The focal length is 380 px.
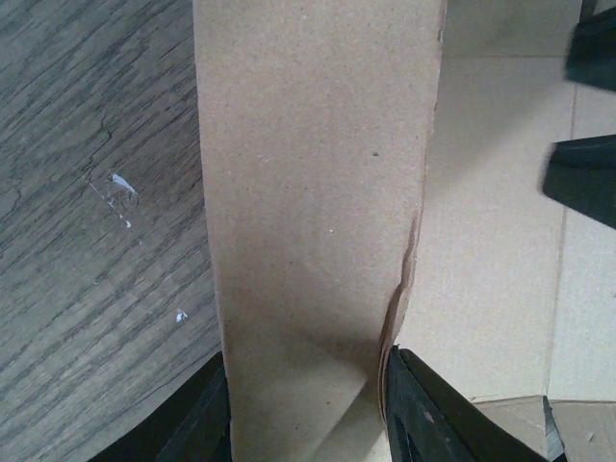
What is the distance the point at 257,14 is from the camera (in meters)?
0.068

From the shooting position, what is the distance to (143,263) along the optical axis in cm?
16.7

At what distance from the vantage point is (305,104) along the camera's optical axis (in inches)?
2.87

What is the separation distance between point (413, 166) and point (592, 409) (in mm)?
207

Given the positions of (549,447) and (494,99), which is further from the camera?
(549,447)

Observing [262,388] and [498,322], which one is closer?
[262,388]

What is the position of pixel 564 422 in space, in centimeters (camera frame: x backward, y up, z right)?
(-19.8, -10.0, 13.4)

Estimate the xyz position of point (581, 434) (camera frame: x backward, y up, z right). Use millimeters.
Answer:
(-198, -106, 143)

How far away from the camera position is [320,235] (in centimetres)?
7.9

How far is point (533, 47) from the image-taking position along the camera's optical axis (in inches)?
6.59

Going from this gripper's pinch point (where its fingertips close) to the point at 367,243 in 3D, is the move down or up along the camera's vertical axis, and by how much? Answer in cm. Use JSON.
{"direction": "up", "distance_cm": 3.3}

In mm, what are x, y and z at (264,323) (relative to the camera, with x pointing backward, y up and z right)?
(-81, -19, -10)

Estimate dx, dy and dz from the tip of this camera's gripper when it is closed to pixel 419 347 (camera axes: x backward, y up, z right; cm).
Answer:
(-9.4, -2.2, 5.3)

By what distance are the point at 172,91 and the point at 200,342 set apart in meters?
0.112

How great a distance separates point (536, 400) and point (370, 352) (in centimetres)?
16.6

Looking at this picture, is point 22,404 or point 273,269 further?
point 22,404

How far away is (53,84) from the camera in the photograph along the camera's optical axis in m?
0.150

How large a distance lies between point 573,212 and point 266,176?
173 millimetres

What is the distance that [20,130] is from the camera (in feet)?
0.497

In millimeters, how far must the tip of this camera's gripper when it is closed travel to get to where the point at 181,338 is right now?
102

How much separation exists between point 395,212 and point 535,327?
0.515ft

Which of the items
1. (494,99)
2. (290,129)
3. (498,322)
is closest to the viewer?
(290,129)

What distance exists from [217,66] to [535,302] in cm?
19.0

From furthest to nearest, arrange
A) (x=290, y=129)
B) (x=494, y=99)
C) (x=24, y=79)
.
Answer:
(x=494, y=99), (x=24, y=79), (x=290, y=129)

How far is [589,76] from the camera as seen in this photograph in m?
0.101

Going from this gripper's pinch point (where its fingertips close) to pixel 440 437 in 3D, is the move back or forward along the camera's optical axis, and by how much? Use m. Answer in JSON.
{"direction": "back", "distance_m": 0.035}

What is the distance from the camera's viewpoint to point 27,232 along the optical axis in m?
0.159
